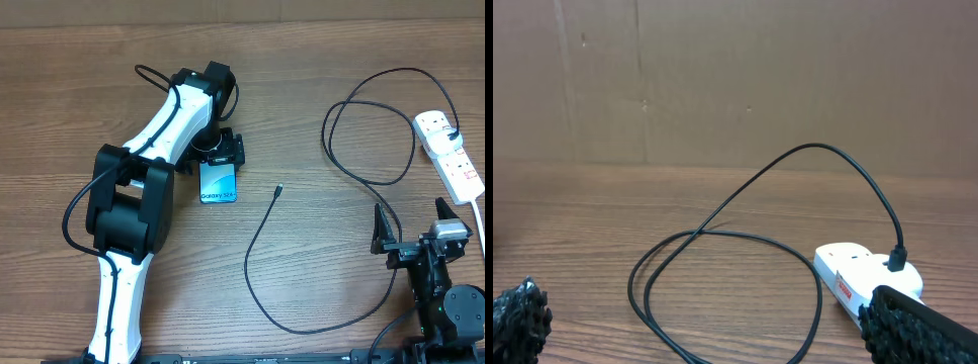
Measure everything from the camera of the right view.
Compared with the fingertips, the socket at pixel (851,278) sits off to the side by 122 millimeters right.
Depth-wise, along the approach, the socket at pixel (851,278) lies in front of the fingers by 155 millimeters.
